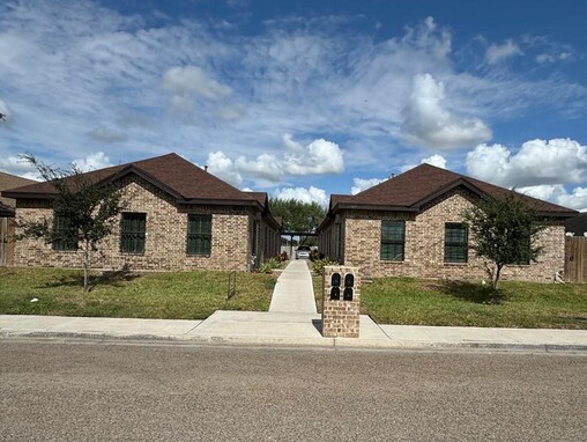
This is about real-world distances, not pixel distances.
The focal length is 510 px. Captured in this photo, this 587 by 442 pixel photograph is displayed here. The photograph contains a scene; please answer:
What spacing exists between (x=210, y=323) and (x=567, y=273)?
678 inches

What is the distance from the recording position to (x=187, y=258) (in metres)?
21.1

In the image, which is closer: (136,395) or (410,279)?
(136,395)

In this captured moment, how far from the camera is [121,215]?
21.3m

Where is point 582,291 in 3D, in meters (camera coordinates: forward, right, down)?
(19.24, 11.24, 2.71)

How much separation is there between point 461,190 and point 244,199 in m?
9.05

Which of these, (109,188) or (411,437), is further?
(109,188)

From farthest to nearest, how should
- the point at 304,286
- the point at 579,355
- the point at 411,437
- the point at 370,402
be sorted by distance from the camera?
1. the point at 304,286
2. the point at 579,355
3. the point at 370,402
4. the point at 411,437

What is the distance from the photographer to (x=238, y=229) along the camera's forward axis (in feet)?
69.6

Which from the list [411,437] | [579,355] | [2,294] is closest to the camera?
[411,437]

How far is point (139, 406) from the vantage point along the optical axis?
5.45 metres

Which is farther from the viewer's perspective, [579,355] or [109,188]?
[109,188]

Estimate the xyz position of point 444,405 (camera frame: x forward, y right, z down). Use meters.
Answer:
(5.60, 1.70, 2.07)

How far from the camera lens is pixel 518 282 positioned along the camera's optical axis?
20388mm

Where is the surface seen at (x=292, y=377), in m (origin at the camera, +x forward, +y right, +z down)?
(6.85, -0.01, 2.12)

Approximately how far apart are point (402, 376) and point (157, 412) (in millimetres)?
3384

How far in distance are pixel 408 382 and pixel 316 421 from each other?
208 cm

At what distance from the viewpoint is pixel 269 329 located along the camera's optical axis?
10.5 metres

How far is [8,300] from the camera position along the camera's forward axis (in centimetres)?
1303

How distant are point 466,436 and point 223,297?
35.5 ft

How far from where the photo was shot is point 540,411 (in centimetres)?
544

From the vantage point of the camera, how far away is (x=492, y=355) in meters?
8.67

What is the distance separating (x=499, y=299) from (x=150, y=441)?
15.1m
